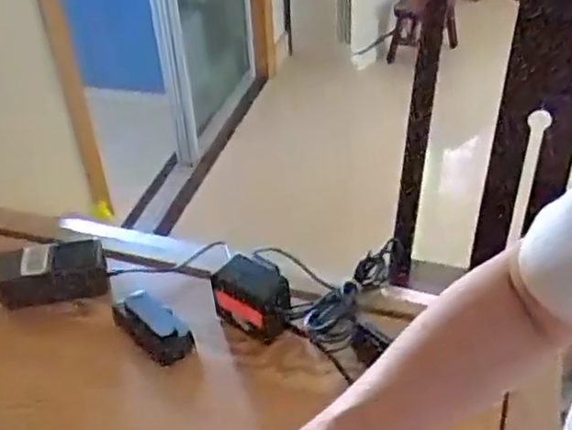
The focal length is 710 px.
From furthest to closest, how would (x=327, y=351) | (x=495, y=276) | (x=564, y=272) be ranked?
1. (x=327, y=351)
2. (x=495, y=276)
3. (x=564, y=272)

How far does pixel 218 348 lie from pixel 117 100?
214.4cm

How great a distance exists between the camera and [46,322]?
805mm

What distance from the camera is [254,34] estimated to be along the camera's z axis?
2.758 m

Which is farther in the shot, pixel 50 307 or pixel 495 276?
pixel 50 307

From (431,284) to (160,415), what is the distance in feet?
2.600

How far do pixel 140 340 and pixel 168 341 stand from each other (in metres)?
0.034

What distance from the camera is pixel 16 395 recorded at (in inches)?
28.63

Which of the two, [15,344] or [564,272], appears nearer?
[564,272]

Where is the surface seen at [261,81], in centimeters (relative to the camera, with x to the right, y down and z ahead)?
(-10.2, -53.4, 290.8)

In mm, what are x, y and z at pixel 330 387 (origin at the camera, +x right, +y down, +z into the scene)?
(46, 179, 736)

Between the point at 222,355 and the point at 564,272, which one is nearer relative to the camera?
the point at 564,272

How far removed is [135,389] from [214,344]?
3.89 inches

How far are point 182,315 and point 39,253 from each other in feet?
0.638

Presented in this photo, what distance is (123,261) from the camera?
2.882 ft

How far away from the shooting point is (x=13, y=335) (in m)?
0.782

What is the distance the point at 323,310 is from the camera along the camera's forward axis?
79.1 centimetres

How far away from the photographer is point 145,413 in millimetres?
726

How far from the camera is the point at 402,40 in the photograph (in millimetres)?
2825

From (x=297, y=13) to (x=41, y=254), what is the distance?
2033 millimetres

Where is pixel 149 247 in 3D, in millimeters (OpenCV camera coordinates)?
(-179, 43, 928)

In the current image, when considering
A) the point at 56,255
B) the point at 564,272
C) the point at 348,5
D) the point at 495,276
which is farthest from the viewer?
the point at 348,5

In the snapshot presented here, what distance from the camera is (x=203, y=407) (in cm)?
73.0
